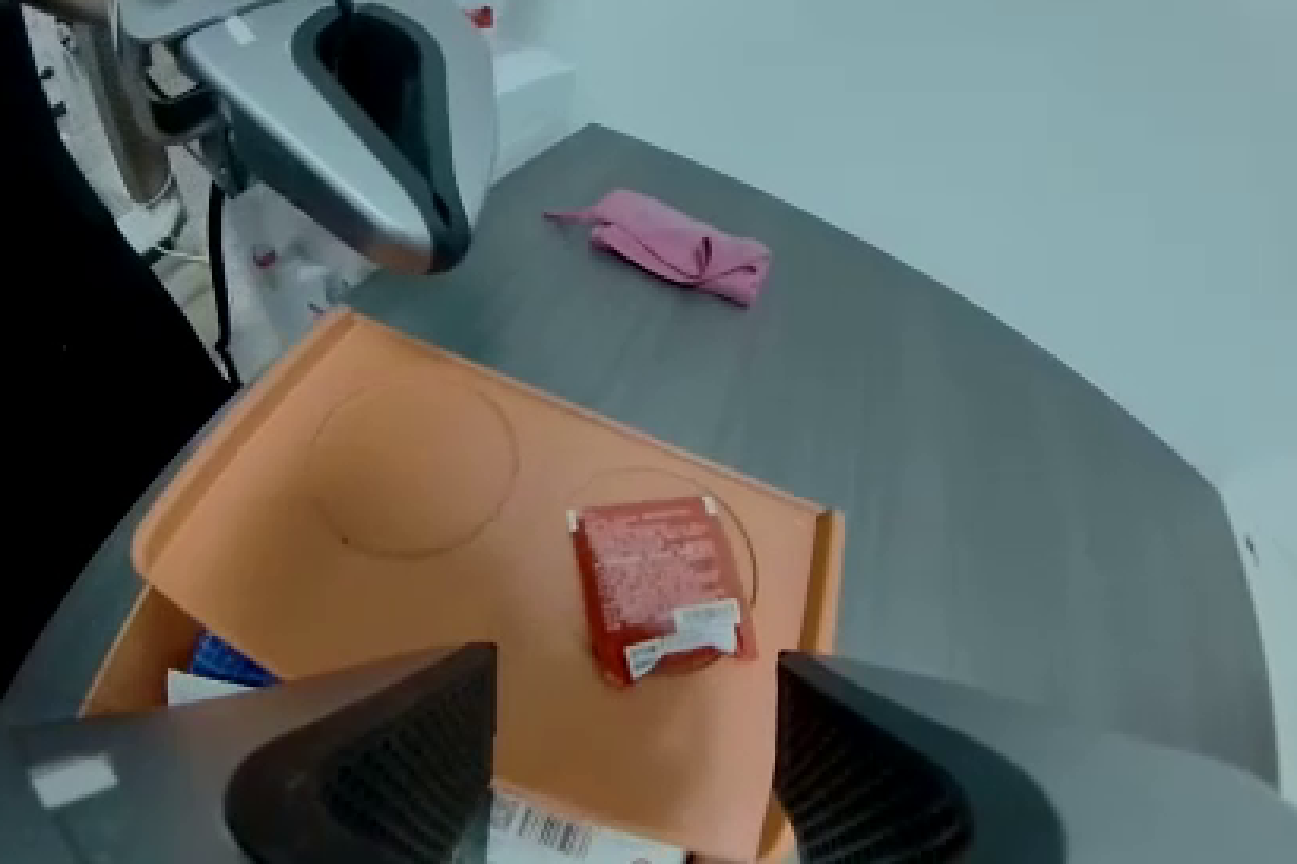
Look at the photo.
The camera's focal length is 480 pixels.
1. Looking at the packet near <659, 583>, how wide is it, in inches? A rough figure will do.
About 2 in
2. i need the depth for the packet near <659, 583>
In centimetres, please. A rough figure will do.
About 16 cm
